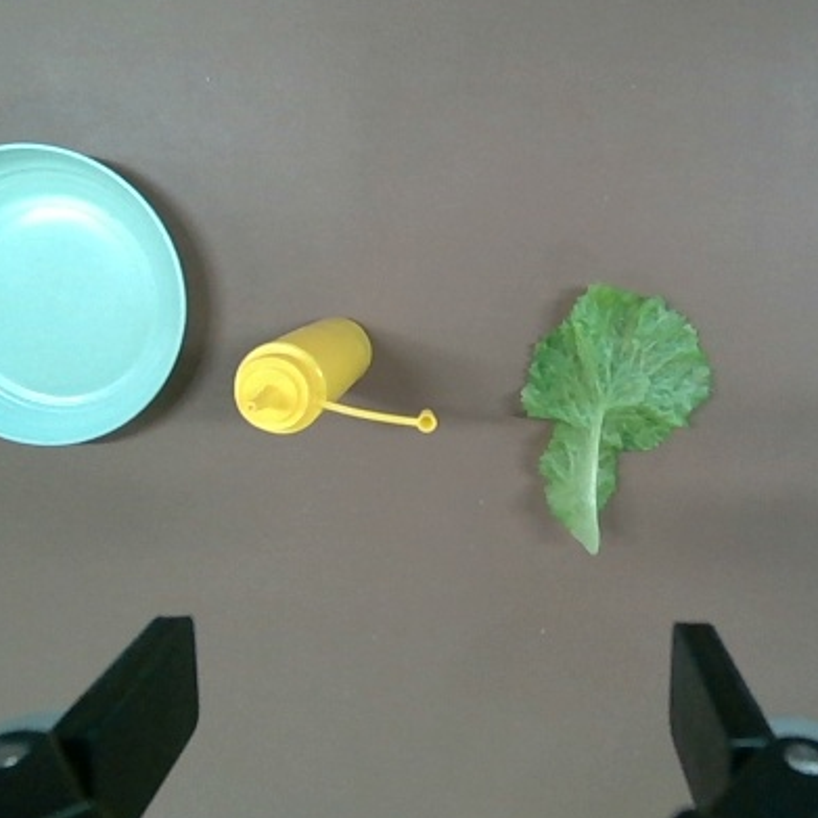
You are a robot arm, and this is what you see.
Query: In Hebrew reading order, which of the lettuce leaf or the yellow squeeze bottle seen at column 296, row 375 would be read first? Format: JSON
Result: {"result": "the lettuce leaf"}
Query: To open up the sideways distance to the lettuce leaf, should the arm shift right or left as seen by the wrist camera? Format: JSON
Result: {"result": "left"}
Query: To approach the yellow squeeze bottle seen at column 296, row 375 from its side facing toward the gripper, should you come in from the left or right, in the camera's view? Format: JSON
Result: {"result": "right"}
